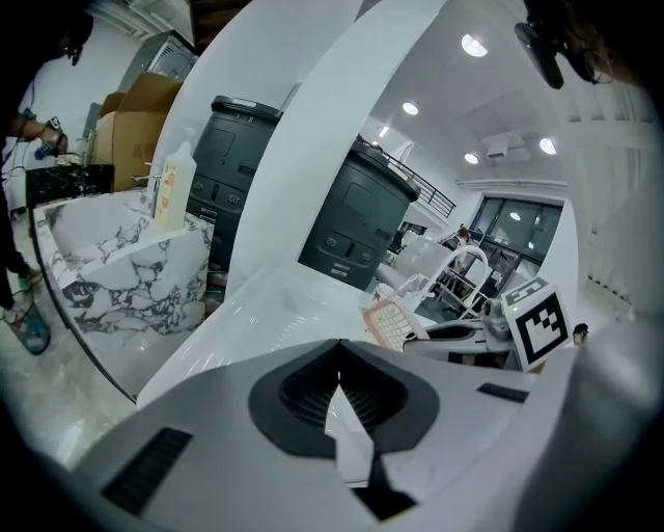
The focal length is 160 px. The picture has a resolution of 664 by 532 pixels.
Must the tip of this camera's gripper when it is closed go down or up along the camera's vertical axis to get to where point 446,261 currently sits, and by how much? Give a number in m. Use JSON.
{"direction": "up", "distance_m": 0.061}

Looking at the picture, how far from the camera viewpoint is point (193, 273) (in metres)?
0.416

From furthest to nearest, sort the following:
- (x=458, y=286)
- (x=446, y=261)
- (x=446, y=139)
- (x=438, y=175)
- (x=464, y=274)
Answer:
(x=438, y=175) → (x=446, y=139) → (x=458, y=286) → (x=464, y=274) → (x=446, y=261)

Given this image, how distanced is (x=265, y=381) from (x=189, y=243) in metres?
0.497

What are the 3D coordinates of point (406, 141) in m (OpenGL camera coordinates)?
(2.744, 4.678, -4.792)

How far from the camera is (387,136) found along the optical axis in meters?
4.754

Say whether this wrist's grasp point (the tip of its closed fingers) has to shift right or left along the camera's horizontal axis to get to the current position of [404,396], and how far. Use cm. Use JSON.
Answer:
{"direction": "right", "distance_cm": 2.1}

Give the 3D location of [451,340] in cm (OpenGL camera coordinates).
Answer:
(13.8, -9.0, -14.8)

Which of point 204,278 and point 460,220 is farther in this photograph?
point 460,220

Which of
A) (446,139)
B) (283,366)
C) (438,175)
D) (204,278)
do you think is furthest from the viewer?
(438,175)

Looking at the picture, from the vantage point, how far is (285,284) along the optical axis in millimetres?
403

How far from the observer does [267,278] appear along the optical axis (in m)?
0.371

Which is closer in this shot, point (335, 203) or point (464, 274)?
point (335, 203)

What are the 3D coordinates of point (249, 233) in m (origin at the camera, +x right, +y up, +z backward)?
(-0.269, 0.097, -0.457)

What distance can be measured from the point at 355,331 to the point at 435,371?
1.174 feet

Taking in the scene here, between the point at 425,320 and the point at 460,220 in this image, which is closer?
the point at 425,320

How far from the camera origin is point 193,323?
1.615ft

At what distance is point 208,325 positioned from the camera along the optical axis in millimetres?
186

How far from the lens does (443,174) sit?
5.149 meters

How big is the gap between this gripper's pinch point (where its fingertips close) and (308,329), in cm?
24.2

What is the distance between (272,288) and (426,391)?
364 mm

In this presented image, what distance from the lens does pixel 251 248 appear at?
0.475 metres

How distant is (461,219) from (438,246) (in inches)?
248.72

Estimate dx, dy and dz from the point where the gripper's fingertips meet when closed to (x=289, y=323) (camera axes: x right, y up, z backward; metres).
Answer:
(-0.102, -0.073, -0.201)

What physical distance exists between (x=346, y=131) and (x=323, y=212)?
0.398 metres

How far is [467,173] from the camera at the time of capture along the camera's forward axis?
464.1cm

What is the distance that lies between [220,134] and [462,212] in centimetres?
789.4
